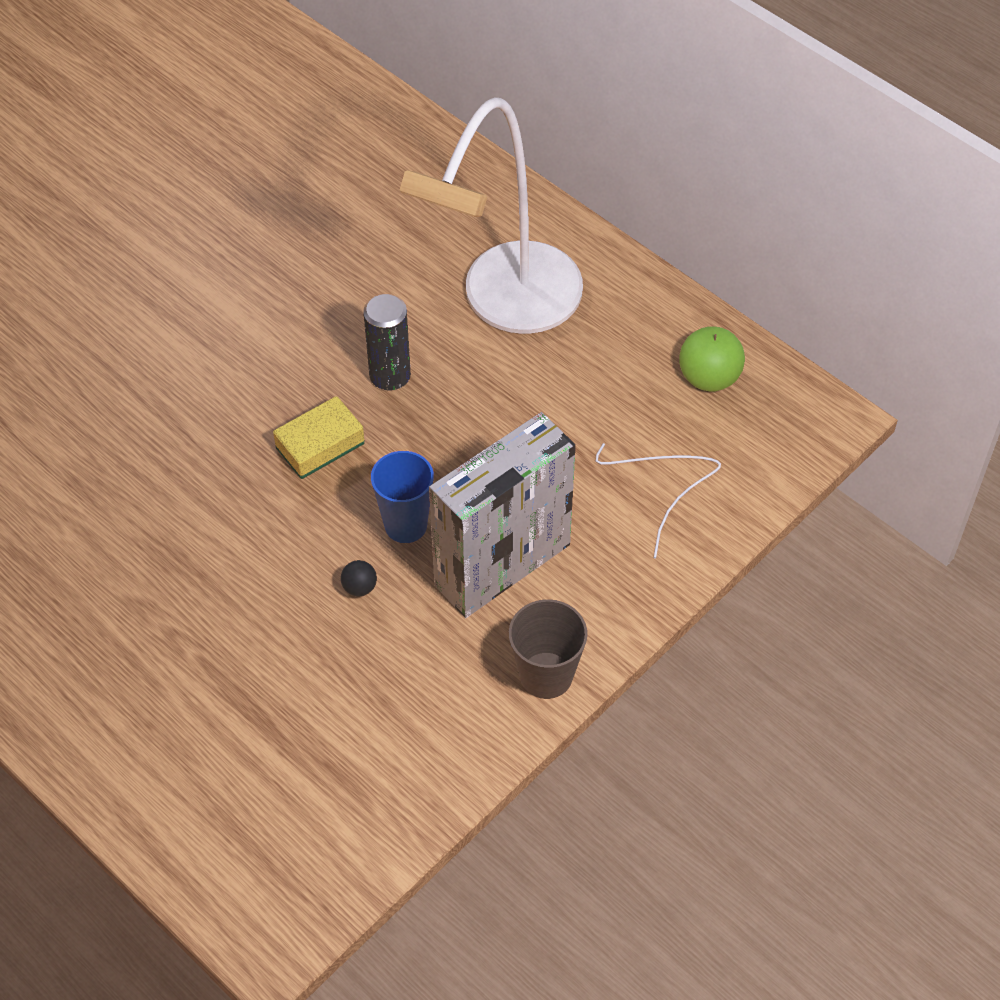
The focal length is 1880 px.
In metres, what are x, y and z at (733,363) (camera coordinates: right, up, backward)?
(0.291, 0.170, -2.344)

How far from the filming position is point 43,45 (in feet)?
9.042

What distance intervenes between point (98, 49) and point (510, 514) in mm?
1112

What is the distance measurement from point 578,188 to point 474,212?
3.847ft

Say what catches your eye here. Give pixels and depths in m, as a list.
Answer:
- can (387, 342): 2.311 m
- sponge (319, 437): 2.310 m

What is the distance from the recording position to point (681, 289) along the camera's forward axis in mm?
2491

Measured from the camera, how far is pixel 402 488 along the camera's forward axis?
2.261 meters

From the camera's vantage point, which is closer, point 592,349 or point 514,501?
point 514,501

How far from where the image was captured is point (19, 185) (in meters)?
2.598

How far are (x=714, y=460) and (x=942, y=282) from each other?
54.3 cm

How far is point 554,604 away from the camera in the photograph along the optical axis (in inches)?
83.02

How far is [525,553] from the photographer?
219.5cm

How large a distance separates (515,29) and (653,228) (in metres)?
0.388

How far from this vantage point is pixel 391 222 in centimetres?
255.9

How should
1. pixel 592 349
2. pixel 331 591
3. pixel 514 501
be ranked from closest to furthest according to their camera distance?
1. pixel 514 501
2. pixel 331 591
3. pixel 592 349

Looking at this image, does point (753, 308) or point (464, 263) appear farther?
point (753, 308)

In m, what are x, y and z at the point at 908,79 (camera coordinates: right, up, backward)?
(0.807, 0.830, -3.717)

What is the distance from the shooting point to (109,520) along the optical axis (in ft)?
7.494
